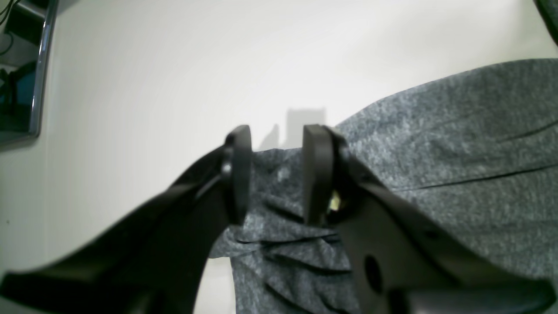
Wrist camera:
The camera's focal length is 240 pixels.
Taking depth into account, the spot at [54, 61] and the spot at [481, 172] are twenty-four inches apart.
From where the picture was taken, the spot at [225, 285] is about ten inches away.
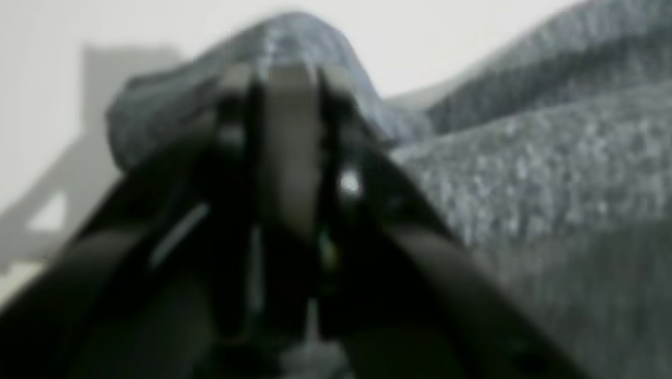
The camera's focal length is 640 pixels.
Taking depth into account, the spot at [666, 313] and the spot at [259, 5] are seven inches apart.
From where the picture was taken, the spot at [666, 313] is about nine inches away.
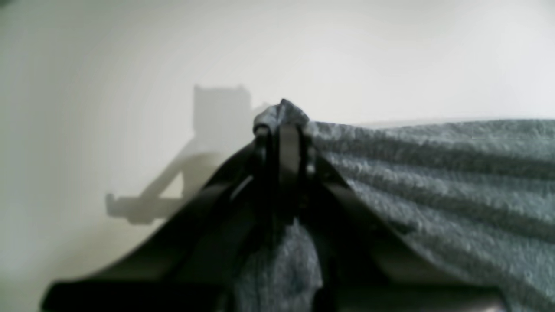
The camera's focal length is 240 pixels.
Taking depth into account, the spot at [206, 205] and the spot at [288, 29] are six inches apart.
From where the picture was taken, the spot at [206, 205] is about three inches away.
